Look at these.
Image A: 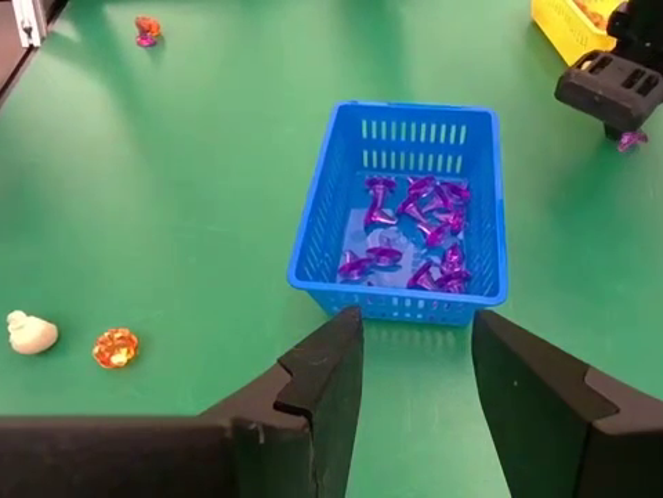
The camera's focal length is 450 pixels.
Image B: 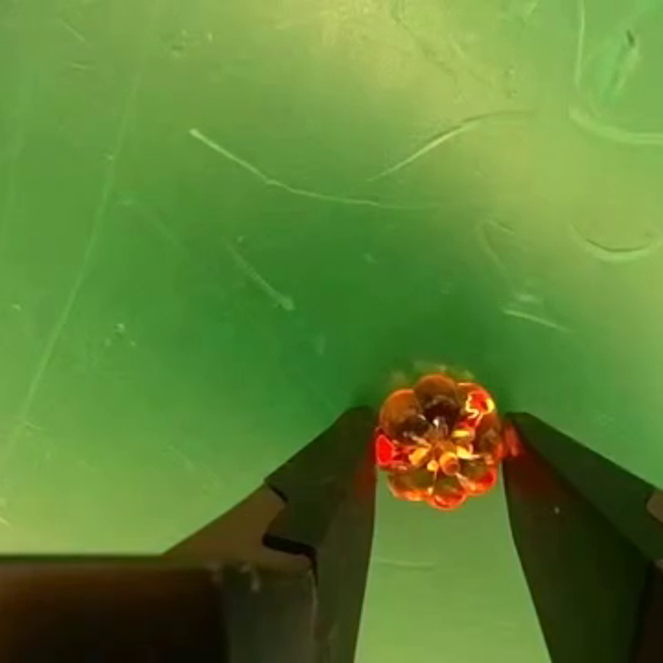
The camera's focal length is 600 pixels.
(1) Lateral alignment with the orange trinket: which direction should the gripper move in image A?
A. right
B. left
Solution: B
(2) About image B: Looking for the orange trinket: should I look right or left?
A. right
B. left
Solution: A
